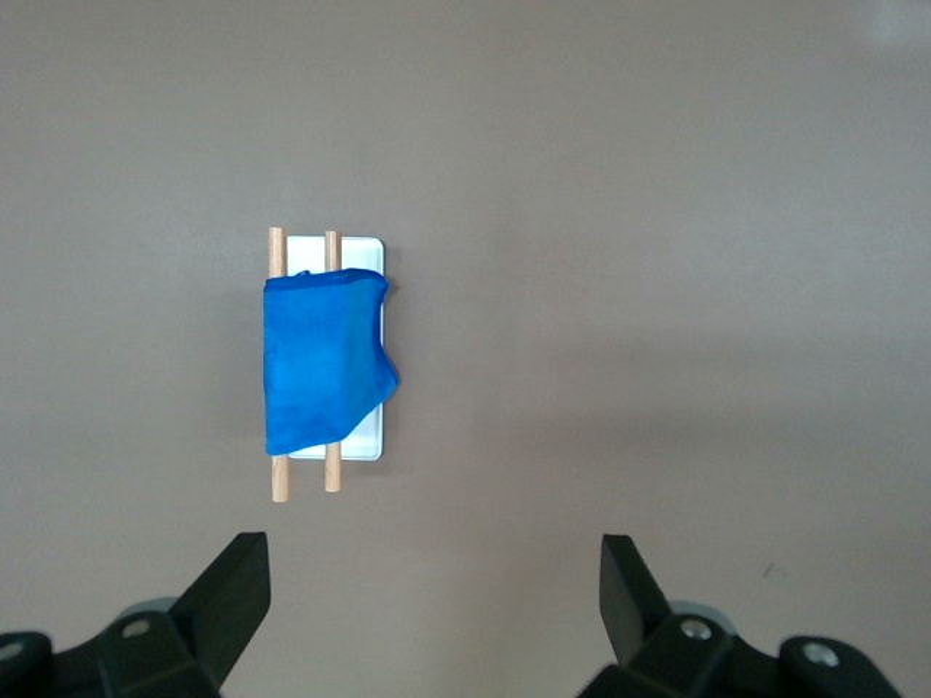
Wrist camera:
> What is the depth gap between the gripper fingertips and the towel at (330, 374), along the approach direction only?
approx. 13.6 inches
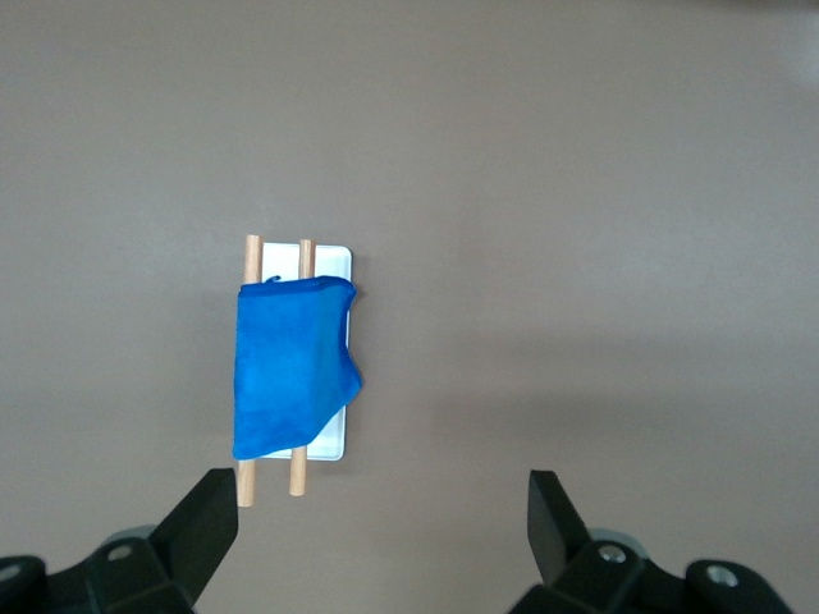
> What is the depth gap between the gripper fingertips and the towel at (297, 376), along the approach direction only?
approx. 11.3 inches
